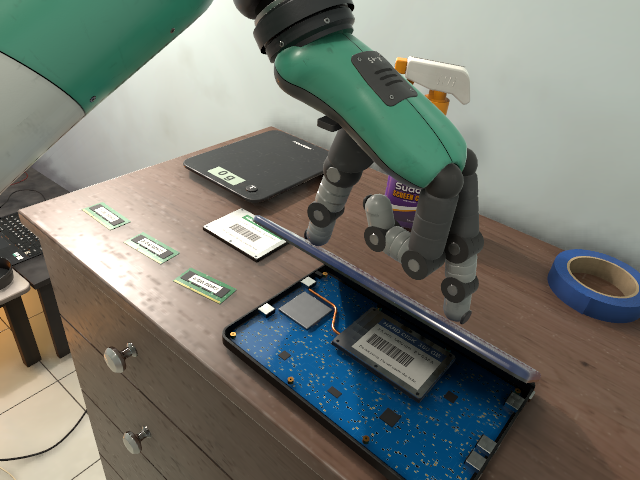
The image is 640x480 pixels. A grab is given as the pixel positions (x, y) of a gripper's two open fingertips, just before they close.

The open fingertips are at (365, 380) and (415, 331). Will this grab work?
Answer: Yes

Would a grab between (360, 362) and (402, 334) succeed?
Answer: No

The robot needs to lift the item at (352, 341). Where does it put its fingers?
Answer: [[365, 378], [417, 332]]

